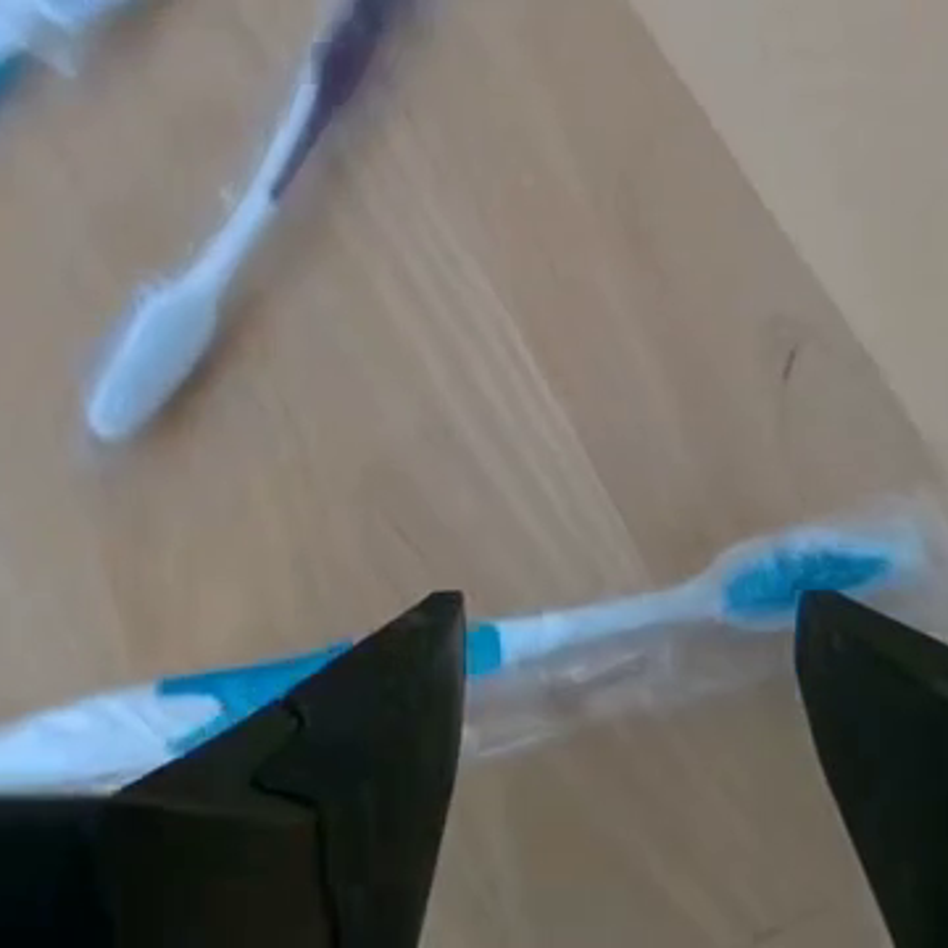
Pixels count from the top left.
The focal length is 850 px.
Distance of the blue-and-white toothbrush @ [604, 620] from the gripper fingertips in centimeters? Format: JSON Answer: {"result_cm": 2.9}
